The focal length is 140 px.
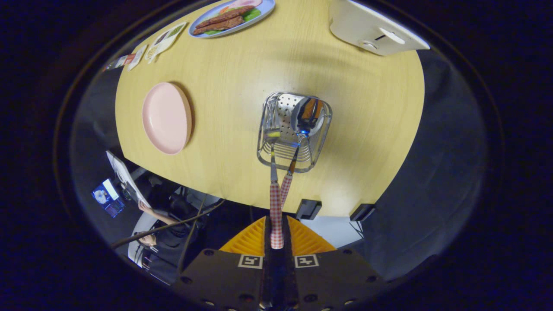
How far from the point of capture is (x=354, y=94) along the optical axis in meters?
0.203

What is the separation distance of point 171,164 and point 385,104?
0.601m

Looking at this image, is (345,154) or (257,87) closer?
(257,87)

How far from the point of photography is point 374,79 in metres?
0.176

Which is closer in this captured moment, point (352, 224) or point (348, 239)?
point (352, 224)

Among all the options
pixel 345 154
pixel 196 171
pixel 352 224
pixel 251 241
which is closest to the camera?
pixel 251 241

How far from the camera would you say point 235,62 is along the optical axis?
19.2 cm

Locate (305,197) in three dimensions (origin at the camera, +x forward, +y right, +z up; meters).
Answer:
(0.341, 0.064, -0.115)

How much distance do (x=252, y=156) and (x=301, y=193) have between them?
0.160 m

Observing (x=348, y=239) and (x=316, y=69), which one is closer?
(x=316, y=69)

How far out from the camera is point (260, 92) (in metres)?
0.225

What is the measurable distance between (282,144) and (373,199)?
32.5cm

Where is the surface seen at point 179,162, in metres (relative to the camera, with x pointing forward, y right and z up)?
(0.334, -0.302, -0.014)

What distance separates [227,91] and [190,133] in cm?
14.9

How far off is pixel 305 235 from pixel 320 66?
277mm

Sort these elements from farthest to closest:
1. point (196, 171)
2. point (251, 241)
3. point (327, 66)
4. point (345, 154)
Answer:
point (196, 171) > point (345, 154) > point (327, 66) > point (251, 241)

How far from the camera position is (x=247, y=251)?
0.246 feet

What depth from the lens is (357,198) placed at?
328 mm

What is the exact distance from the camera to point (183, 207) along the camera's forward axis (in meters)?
0.941

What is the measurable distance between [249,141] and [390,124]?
1.013 feet

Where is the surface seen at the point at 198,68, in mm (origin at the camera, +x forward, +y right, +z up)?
(195, -178, 223)

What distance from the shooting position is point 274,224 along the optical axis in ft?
0.397

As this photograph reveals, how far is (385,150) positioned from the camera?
9.81 inches
